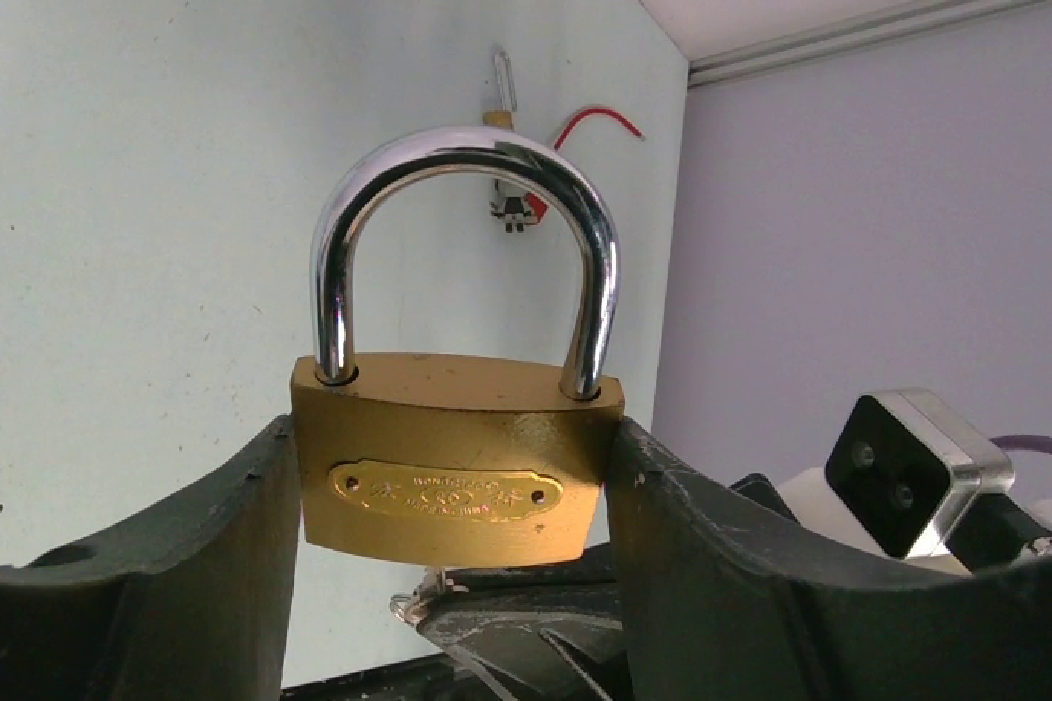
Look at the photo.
**Question:** Is the brass padlock near [451, 444] too wide to fit in a gripper that opens to 0.11m? (Y/N)
**Answer:** N

**Question:** The spot occupied by the brass padlock near [451, 444] is where the shackle near [488, 150] needs to end up; what move in the camera's left/right, up/down and forward/back directions gets it there? [meters]
**Answer:** left by 0.007, then down by 0.050, then forward by 0.026

